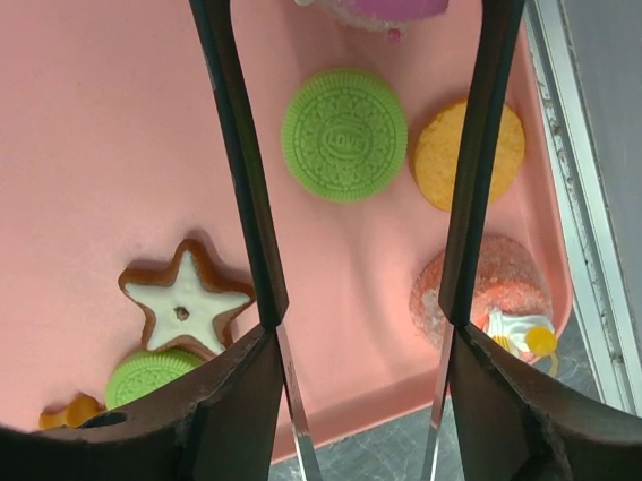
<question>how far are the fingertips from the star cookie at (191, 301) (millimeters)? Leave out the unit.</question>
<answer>73</answer>
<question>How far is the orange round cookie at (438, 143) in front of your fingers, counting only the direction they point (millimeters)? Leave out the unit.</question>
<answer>64</answer>
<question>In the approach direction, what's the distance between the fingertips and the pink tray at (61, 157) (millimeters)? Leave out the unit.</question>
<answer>52</answer>
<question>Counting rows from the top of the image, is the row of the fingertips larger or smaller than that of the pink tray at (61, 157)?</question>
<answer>Larger.</answer>
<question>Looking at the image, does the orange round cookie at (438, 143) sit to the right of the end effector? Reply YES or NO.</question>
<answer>YES.</answer>
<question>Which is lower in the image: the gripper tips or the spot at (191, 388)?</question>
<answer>The spot at (191, 388).</answer>
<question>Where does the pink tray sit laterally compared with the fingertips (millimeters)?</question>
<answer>103 left</answer>
